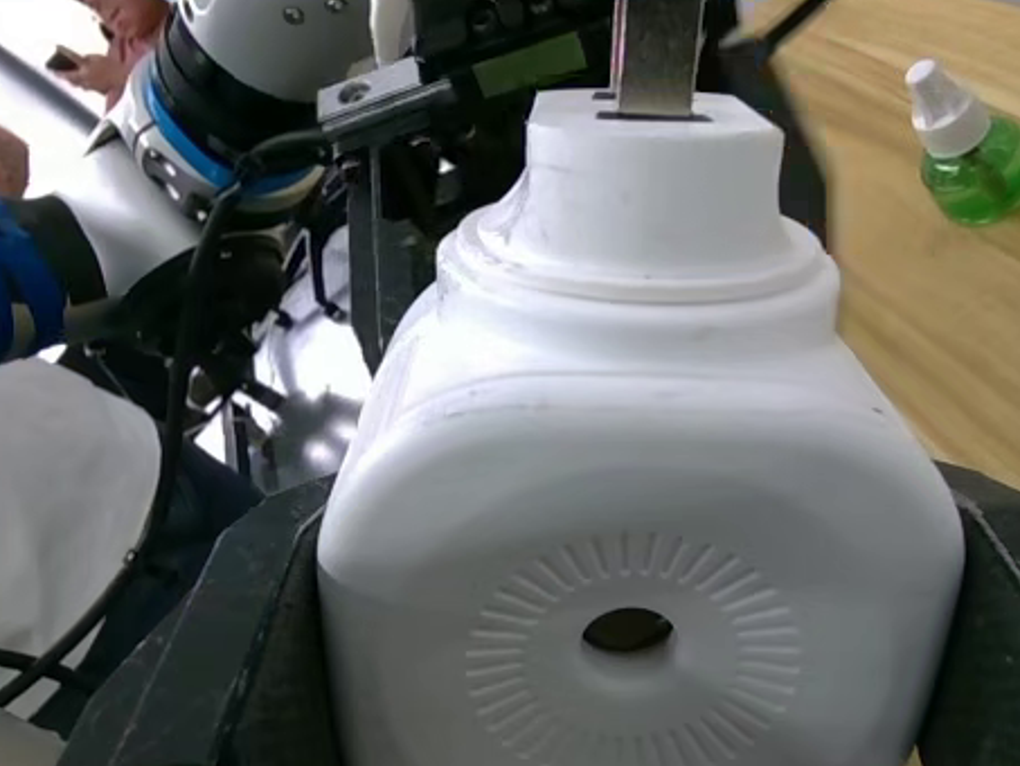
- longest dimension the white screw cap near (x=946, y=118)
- close to 1.8 in
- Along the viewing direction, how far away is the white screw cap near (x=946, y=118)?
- Estimated at 15.9 in.
